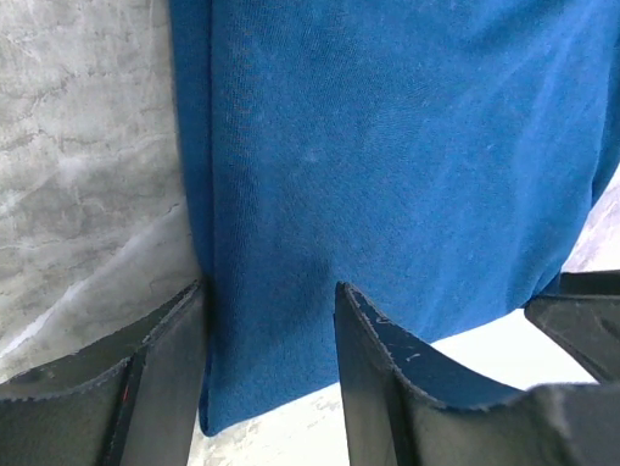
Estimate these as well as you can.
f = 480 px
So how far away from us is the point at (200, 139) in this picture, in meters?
0.129 m
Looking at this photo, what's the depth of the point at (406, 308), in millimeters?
195 mm
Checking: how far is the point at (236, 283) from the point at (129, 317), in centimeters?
3.3 cm
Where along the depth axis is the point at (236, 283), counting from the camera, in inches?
5.7 in
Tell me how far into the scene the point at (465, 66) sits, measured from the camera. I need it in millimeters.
168 mm
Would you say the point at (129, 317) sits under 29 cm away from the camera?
yes
